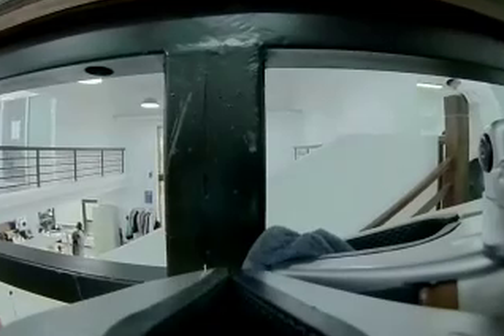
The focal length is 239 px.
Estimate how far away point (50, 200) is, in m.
4.326
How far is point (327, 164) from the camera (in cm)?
155.6
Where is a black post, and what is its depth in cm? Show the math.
Location: (213, 159)
Edges: (164, 155), (263, 154)
Apparent span = √((263 − 164)² + (155 − 154)²) = 99 px
Real span ≈ 5.1 cm
Depth = focal length × real span / apparent span = 239 × 5.1 / 99 = 12.3 cm
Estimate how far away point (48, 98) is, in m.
4.776
